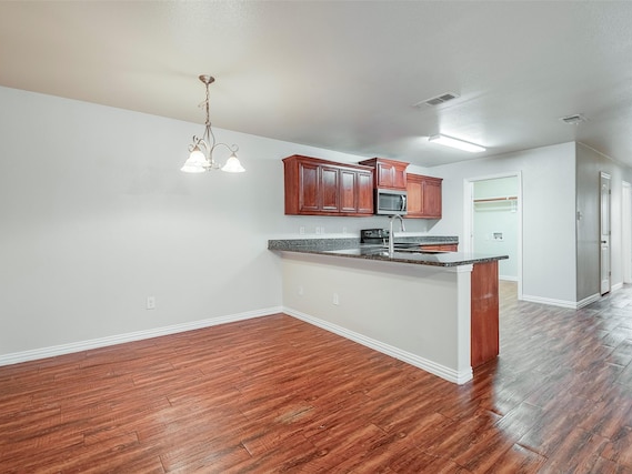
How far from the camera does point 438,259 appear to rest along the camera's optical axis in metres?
2.72

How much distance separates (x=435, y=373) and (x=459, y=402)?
425mm

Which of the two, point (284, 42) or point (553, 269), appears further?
point (553, 269)

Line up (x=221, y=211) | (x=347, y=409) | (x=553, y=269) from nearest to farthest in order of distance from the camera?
(x=347, y=409) → (x=221, y=211) → (x=553, y=269)

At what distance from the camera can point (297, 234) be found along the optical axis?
4.94 m

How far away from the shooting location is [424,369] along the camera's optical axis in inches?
111

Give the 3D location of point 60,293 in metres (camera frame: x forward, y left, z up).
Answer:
(3.19, 2.56, -0.57)

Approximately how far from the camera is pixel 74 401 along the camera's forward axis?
2.34 metres

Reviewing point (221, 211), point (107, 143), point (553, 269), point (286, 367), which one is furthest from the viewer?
point (553, 269)

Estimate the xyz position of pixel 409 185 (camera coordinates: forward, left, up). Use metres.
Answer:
(6.19, -1.77, 0.97)

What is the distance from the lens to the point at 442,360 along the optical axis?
2721mm

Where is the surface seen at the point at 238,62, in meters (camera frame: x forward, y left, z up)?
(2.52, 0.61, 1.36)

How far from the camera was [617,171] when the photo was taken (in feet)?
21.0

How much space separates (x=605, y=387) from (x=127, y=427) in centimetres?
346

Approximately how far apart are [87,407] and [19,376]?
1.02 m

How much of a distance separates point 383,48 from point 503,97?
5.28 feet

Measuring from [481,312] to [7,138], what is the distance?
461 cm

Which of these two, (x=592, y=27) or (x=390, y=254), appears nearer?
(x=592, y=27)

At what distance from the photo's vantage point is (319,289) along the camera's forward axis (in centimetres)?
407

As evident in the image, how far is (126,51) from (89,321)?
2.63m

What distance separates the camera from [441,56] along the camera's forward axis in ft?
7.95

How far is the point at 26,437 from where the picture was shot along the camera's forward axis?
1.94 metres
